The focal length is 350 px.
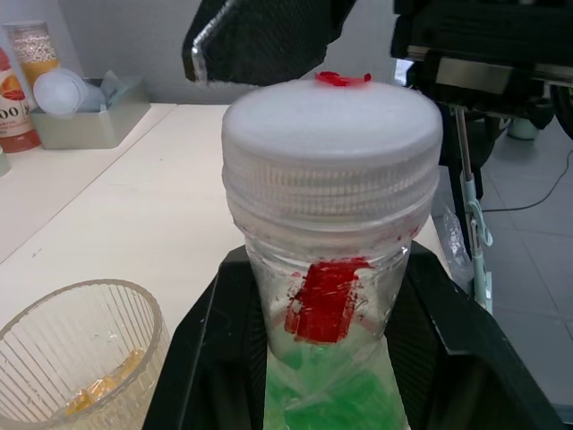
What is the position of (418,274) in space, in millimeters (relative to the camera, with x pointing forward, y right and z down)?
(67, 25, 12)

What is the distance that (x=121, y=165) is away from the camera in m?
0.467

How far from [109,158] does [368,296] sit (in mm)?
501

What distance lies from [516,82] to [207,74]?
0.275 ft

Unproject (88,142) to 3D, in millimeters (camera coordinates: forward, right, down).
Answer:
(495, -281, -100)

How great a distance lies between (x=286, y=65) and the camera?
0.081 metres

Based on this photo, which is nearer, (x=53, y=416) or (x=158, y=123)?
(x=53, y=416)

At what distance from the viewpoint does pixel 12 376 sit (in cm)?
15.0

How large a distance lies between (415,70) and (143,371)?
0.147m

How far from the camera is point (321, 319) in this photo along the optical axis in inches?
2.51

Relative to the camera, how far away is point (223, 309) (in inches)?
2.48

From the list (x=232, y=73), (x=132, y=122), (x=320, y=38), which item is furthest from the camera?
(x=132, y=122)

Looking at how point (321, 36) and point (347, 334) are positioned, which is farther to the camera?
point (321, 36)

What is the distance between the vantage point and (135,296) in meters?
0.166

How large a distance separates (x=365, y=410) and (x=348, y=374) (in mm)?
20

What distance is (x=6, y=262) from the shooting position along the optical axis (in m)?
0.322

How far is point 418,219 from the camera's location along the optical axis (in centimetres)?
5.8
